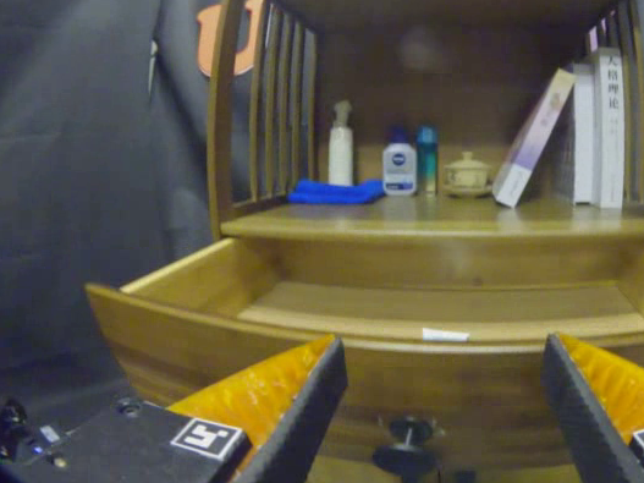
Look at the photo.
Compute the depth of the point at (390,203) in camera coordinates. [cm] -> ~60.3 centimeters
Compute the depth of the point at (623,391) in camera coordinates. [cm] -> ~7.9 centimeters
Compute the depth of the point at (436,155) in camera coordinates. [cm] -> ~68.4 centimeters
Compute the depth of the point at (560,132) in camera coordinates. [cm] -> ~54.0 centimeters
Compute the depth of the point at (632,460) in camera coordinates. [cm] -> ~5.0 centimeters
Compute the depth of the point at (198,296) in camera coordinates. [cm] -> ~40.3 centimeters
